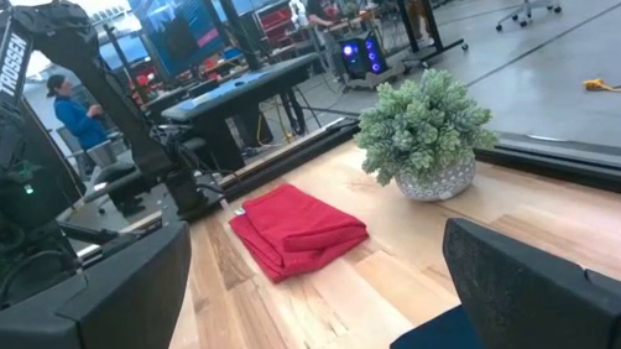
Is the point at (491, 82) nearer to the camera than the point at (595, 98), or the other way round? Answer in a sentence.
The point at (595, 98) is the nearer one.
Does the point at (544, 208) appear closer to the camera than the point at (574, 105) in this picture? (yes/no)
Yes
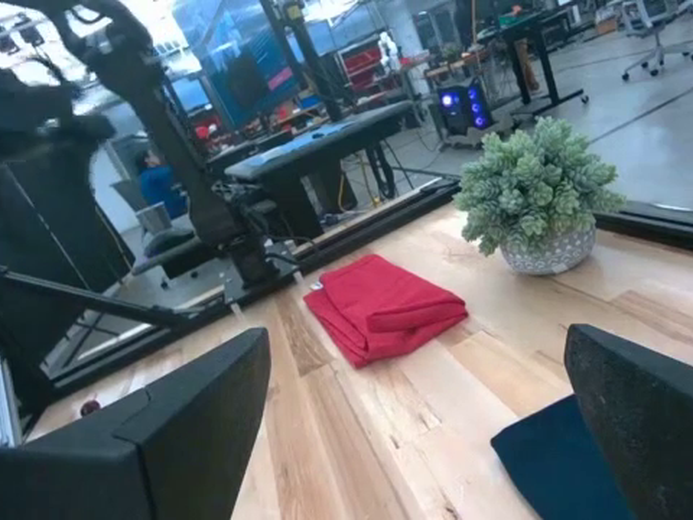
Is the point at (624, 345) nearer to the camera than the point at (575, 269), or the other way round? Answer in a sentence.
The point at (624, 345) is the nearer one.
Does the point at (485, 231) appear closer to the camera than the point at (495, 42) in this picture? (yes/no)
Yes
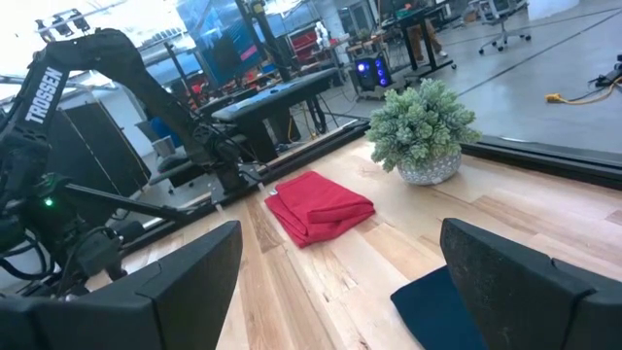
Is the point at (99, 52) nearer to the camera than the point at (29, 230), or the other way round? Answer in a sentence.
The point at (29, 230) is the nearer one.
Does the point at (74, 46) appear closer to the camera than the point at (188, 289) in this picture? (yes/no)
No
